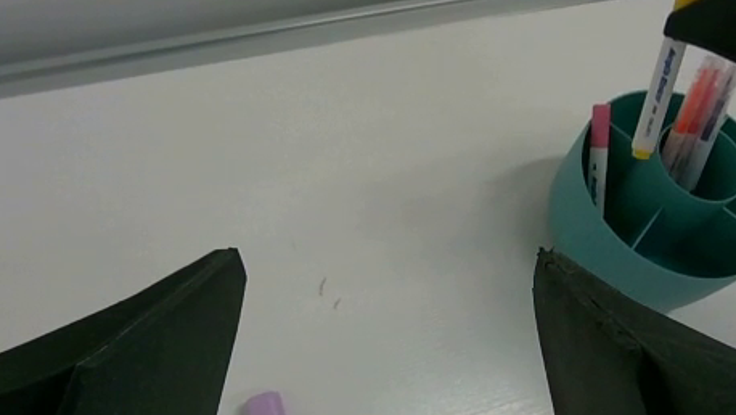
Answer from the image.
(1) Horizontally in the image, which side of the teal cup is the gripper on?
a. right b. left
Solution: b. left
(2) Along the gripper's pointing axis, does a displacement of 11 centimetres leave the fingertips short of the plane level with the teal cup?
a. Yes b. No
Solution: a. Yes
